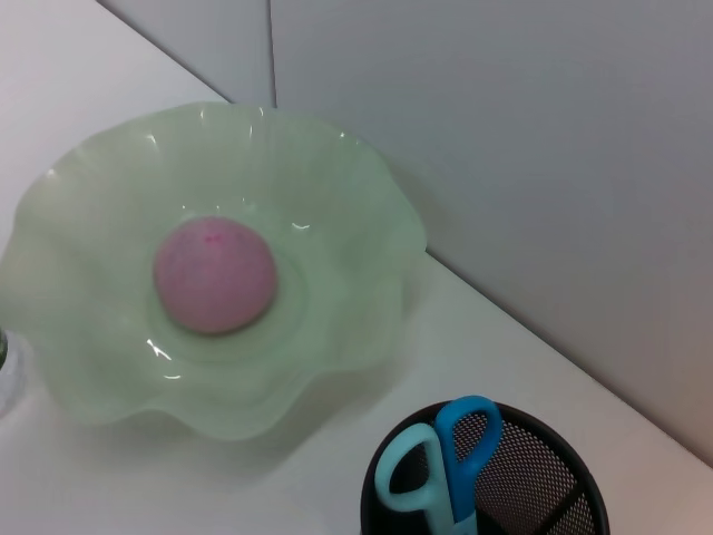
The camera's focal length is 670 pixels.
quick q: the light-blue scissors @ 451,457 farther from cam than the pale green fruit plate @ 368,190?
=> No.
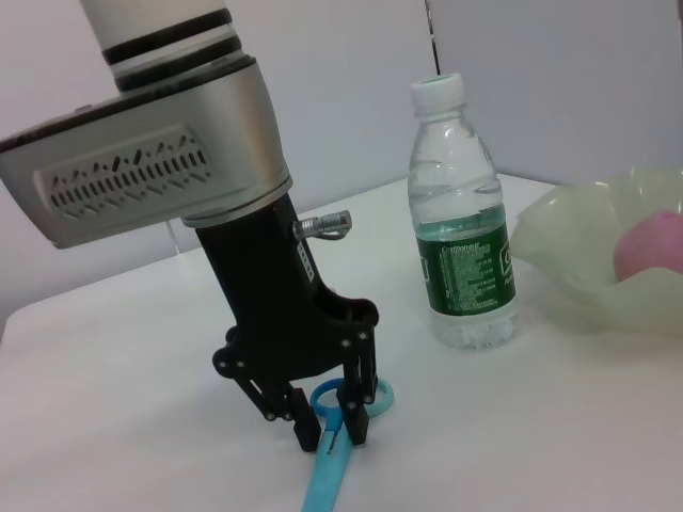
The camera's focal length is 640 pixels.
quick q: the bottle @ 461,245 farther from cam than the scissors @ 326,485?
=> Yes.
